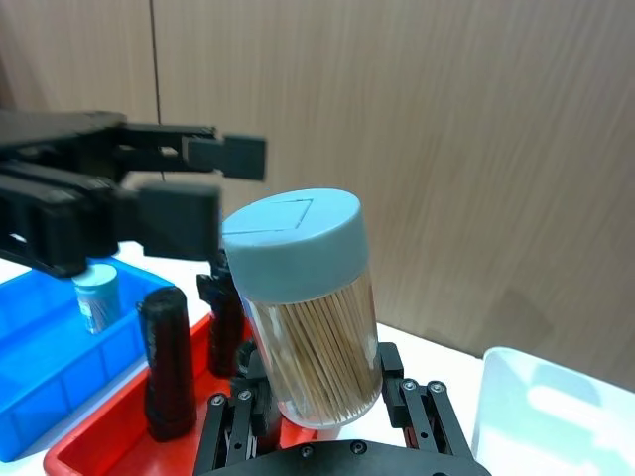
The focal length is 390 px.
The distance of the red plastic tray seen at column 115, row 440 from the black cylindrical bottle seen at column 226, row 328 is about 0.15 metres.
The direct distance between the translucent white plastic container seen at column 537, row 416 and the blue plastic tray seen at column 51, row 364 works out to 0.56 metres.
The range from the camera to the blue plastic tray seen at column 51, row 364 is 0.46 metres.
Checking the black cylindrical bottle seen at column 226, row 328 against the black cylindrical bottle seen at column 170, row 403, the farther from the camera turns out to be the black cylindrical bottle seen at column 226, row 328.
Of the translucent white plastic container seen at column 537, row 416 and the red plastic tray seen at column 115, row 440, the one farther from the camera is the translucent white plastic container.
